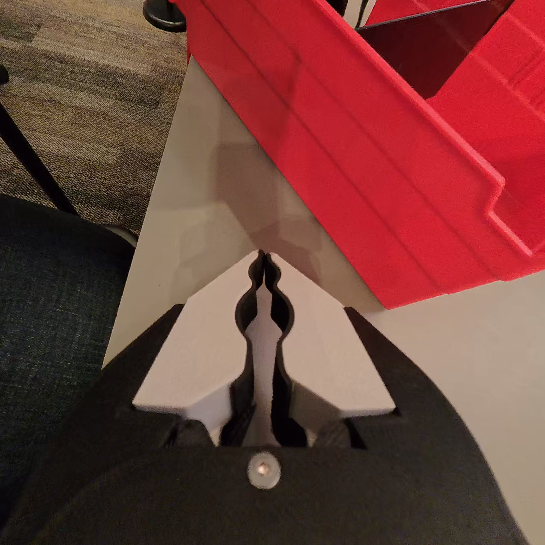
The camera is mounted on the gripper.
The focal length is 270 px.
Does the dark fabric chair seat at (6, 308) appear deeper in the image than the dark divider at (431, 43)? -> no
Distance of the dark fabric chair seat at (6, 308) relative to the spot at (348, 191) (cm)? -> 21.2 centimeters
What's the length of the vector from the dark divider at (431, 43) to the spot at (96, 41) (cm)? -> 155.8 centimeters
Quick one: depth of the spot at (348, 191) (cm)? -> 16.1 centimeters
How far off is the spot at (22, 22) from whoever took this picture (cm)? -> 113.4 centimeters
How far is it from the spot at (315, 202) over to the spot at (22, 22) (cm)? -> 172.9 centimeters
